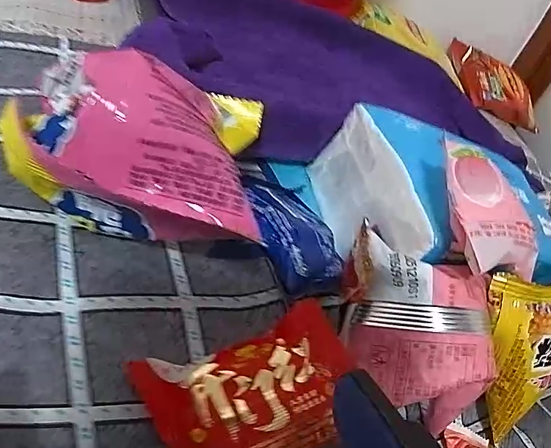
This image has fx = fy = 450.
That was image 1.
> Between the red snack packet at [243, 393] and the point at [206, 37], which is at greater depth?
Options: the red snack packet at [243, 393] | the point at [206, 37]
the point at [206, 37]
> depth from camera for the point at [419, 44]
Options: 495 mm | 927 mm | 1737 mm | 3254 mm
495 mm
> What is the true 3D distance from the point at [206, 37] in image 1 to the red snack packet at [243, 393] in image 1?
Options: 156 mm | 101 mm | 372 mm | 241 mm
241 mm
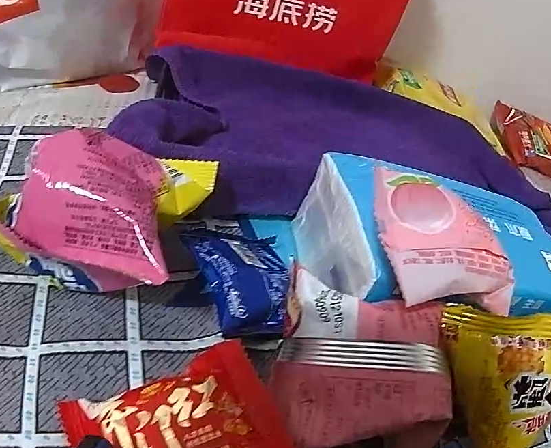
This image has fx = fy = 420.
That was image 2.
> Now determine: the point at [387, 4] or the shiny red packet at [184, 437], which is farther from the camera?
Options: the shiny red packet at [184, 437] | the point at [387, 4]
the point at [387, 4]
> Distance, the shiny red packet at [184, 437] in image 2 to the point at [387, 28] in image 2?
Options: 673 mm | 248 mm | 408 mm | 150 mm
408 mm
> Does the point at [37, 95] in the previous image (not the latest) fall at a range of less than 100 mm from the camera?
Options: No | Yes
No
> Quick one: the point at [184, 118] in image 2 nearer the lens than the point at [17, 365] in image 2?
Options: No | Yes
No
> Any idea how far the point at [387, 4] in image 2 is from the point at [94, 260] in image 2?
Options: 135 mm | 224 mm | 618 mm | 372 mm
372 mm
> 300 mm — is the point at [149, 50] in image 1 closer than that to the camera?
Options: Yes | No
Yes
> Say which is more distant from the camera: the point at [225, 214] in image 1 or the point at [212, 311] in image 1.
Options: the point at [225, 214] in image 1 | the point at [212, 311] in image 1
the point at [212, 311] in image 1
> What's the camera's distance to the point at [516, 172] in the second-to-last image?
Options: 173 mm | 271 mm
271 mm
